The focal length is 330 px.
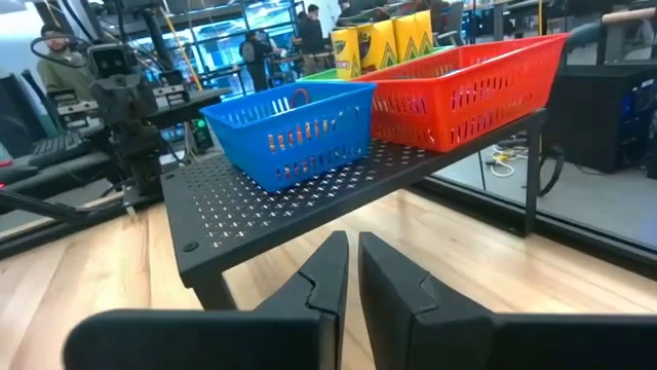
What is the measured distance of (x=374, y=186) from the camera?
22.6cm

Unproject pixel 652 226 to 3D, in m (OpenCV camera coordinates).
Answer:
(1.449, 0.174, 1.466)

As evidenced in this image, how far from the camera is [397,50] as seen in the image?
34.1 centimetres

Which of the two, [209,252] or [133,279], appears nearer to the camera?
[209,252]

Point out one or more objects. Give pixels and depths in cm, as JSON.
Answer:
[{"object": "blue bin", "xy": [298, 134], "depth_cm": 23.0}]

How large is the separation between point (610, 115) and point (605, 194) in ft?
1.502

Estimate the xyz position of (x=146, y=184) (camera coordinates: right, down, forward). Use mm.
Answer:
(-361, -6, 664)

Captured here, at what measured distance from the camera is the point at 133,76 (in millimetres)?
501

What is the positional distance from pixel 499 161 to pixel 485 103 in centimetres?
240.3

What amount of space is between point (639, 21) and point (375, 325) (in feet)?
11.001

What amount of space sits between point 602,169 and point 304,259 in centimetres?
231.3

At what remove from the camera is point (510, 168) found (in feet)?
7.349

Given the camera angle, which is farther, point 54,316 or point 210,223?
point 54,316

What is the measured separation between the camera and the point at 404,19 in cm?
33.4

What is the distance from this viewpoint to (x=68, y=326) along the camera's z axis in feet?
1.239

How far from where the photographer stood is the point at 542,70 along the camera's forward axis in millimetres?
260

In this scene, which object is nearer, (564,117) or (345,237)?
(345,237)

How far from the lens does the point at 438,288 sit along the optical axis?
67mm
